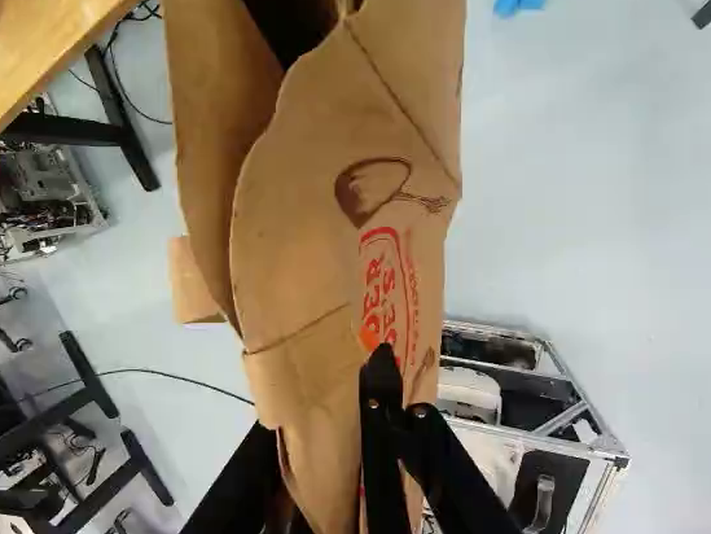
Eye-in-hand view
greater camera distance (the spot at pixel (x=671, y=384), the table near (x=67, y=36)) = spot at pixel (x=671, y=384)
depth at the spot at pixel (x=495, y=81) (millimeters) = 931
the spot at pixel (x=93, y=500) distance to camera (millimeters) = 1554
